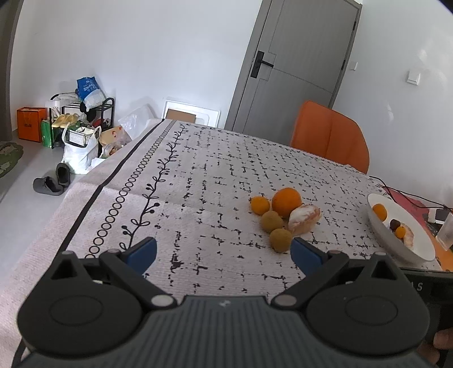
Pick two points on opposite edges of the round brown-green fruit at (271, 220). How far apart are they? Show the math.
Actual size ≈ 2.5 cm
Edge pixels: (261, 225), (280, 217)
Apparent size = √((280 - 261)² + (225 - 217)²) = 21 px
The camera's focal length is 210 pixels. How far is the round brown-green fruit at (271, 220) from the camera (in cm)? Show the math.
Distance from the camera = focal length · actual size / apparent size = 210 · 2.5 / 21 = 25.0 cm
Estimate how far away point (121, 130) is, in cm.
150.7
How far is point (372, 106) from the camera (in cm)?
113.2
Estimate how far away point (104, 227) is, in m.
0.183
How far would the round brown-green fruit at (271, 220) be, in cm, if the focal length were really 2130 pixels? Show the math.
Distance from the camera = focal length · actual size / apparent size = 2130 · 2.5 / 21 = 253.6 cm
